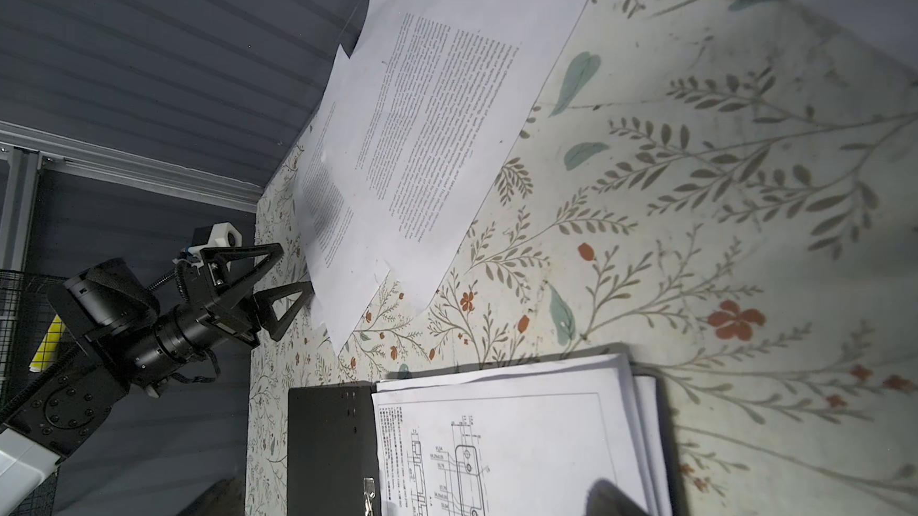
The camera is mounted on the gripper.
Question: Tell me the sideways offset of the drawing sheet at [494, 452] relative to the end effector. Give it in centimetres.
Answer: Something like 4.8 cm to the right.

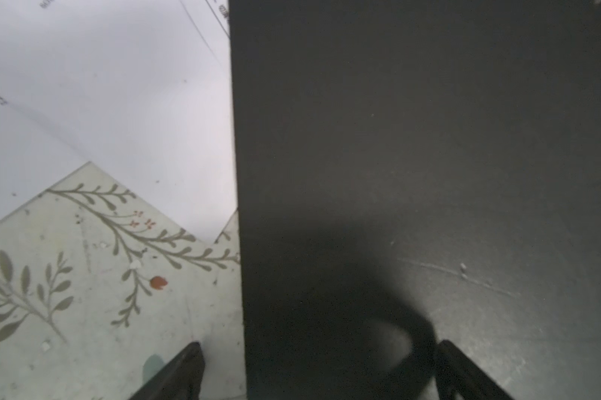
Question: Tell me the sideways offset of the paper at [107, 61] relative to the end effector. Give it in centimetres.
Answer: Something like 8.0 cm to the left.

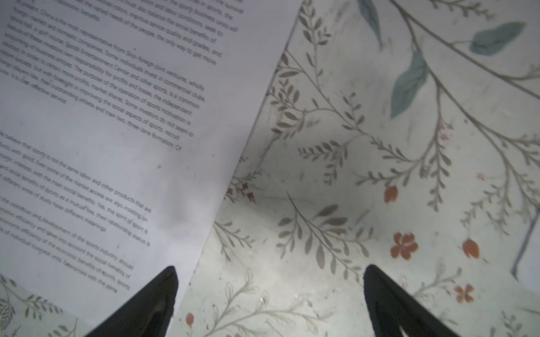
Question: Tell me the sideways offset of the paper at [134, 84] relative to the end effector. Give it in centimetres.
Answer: Something like 8.7 cm to the left.

